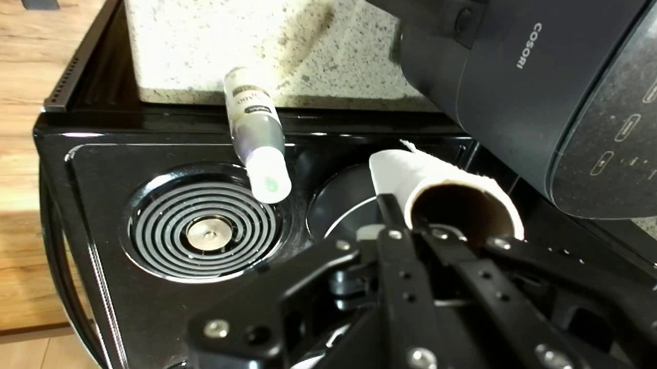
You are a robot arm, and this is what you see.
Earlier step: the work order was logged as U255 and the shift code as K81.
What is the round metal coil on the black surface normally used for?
Heating pots and pans
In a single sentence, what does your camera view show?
Your dark gripper is over a black coil stove, close to a white paper roll, with a bottle lying nearby and a dark appliance at the upper right.
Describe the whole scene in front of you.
A black electric stove with a coil burner sits beside a speckled light countertop, with a wood-look surface at the left. A bottle with a white cap lies partly on the stove, and a roll of white paper with a brown cardboard core is near the gripper. A dark COSORI appliance stands at the upper right.
Which lies at the greater depth: the spot at pixel column 461, row 56 or the stove @ column 144, row 307?
the stove @ column 144, row 307
I need to know which of the spot at pixel column 622, row 301 and the spot at pixel column 509, row 181 is farther from the camera.
the spot at pixel column 509, row 181
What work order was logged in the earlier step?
U255
